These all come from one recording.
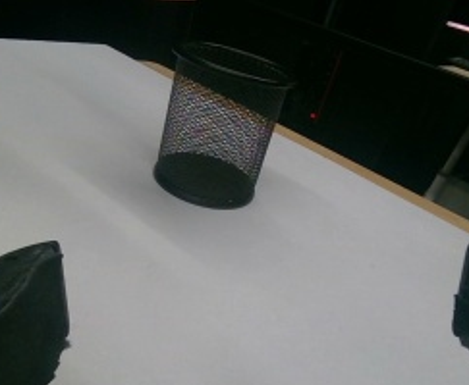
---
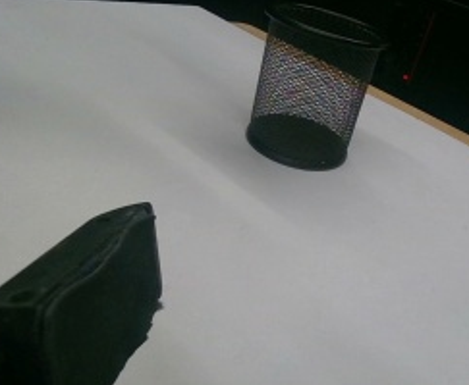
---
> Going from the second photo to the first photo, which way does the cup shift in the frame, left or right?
left
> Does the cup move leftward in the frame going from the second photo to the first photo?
yes
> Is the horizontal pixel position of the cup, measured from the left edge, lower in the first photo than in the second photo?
yes
